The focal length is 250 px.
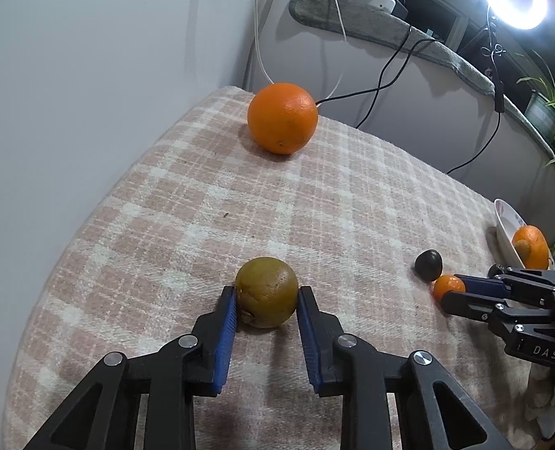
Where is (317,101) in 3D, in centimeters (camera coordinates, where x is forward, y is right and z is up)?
(44.5, 8.0, 24.0)

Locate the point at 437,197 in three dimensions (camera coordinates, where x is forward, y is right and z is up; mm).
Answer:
(266, 199, 34)

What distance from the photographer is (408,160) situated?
301 millimetres

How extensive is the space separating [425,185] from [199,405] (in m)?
0.313

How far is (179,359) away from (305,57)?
478 mm

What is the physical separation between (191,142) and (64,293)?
0.158 m

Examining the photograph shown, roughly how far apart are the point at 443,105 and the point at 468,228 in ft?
0.964

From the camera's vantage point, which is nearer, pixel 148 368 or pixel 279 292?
pixel 148 368

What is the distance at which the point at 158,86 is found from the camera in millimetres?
165

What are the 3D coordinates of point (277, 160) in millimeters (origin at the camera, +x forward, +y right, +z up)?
(218, 0, 57)

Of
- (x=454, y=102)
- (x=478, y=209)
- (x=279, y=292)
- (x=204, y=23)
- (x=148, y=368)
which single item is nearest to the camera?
(x=148, y=368)

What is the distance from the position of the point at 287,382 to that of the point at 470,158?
60.4 cm

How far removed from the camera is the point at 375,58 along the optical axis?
0.357m

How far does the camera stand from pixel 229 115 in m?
0.250

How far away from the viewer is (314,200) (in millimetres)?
195

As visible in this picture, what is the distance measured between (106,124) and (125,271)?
3.60 inches

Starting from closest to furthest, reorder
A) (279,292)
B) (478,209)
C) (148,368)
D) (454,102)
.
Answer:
1. (148,368)
2. (279,292)
3. (478,209)
4. (454,102)

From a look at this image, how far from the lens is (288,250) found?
155 mm

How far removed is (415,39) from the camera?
11.87 inches

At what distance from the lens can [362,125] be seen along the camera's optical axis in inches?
18.23

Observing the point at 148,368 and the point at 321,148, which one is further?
the point at 321,148

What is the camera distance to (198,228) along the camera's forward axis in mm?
149

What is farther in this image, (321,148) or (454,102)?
(454,102)
